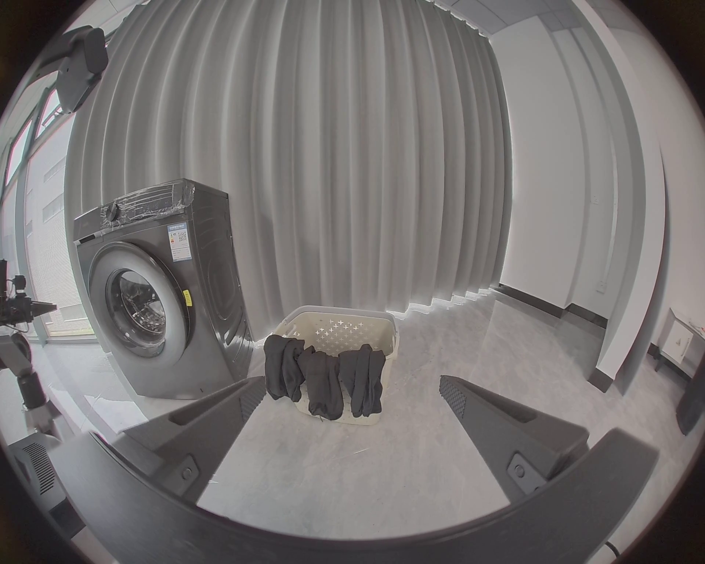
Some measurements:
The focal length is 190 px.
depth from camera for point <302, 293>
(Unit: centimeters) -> 112.7
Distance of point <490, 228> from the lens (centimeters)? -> 139.7
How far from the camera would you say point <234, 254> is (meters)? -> 0.846
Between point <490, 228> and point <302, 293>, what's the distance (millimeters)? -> 1599
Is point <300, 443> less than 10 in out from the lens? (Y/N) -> N
